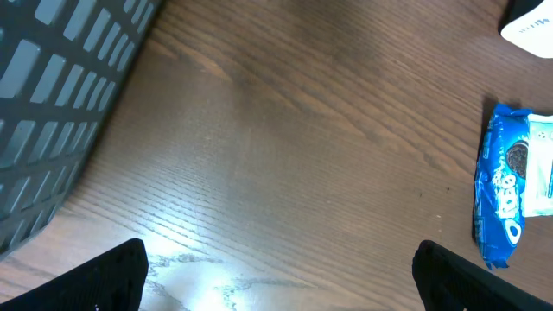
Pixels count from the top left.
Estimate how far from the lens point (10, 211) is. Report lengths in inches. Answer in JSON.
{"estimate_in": 7.0}

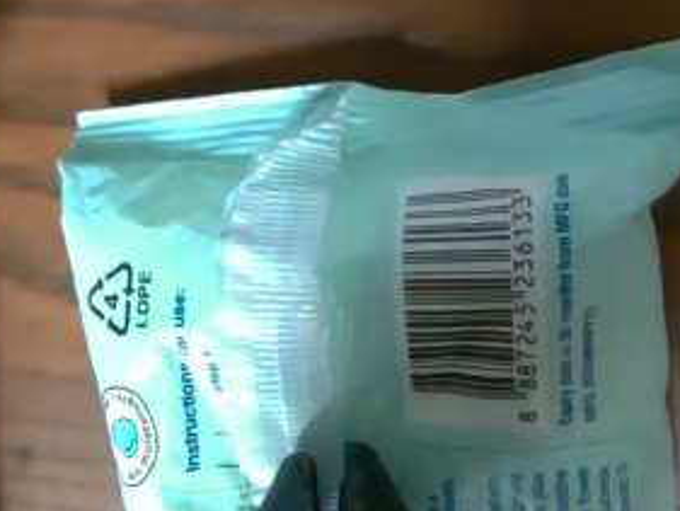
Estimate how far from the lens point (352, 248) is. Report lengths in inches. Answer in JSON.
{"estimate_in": 4.2}

